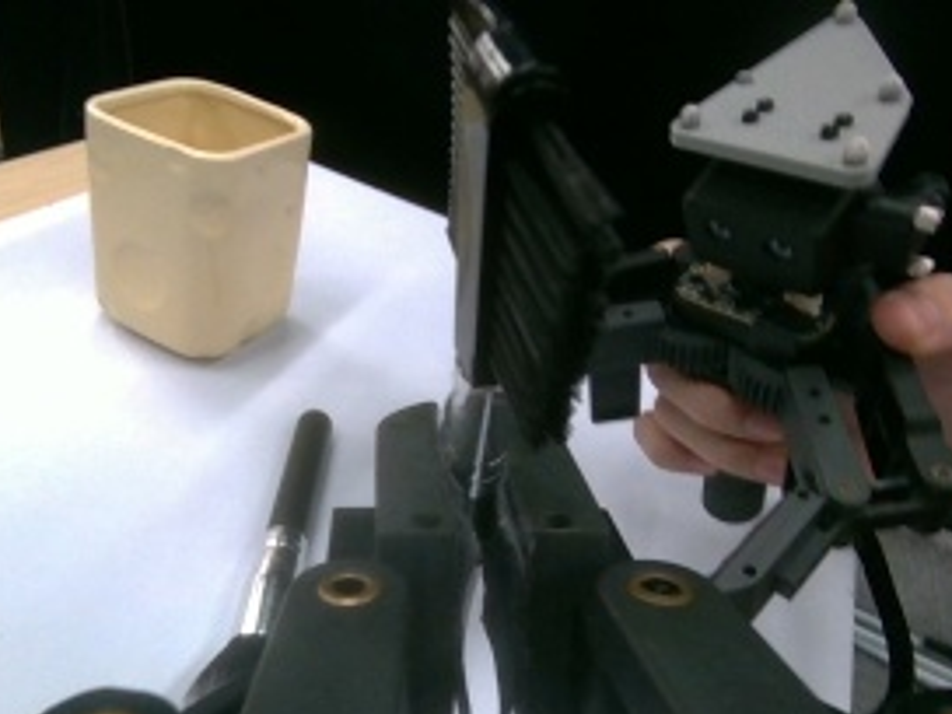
Width of the cream square cup seen at column 225, row 250 greater than 52 mm? Answer: Yes
So how long's the cream square cup seen at column 225, row 250? Answer: 137 mm
